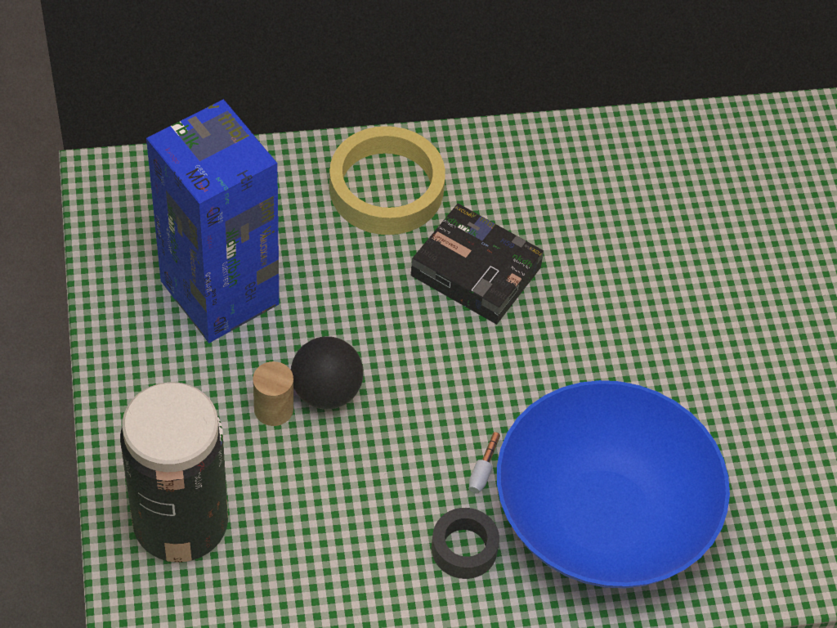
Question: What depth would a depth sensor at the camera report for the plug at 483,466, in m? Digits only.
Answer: 1.51

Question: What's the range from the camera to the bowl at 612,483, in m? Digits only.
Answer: 1.52

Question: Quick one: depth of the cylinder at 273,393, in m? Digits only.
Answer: 1.50

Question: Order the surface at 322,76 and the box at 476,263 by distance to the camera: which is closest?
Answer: box at 476,263

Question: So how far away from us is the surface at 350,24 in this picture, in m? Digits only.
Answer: 1.88

